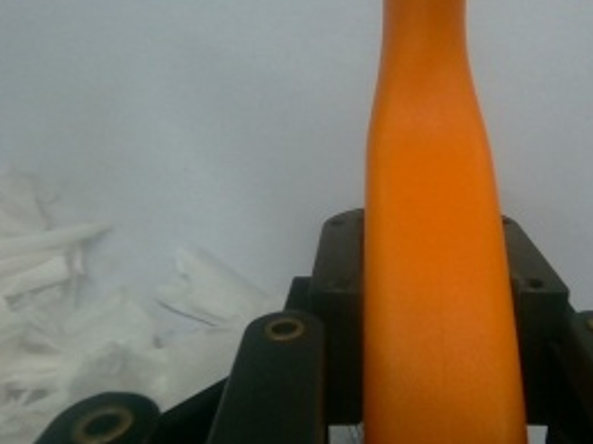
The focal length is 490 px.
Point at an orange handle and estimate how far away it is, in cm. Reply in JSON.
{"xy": [444, 431], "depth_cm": 6.6}
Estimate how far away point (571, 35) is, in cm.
19.5
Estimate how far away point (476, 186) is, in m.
0.084
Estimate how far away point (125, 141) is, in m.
0.188
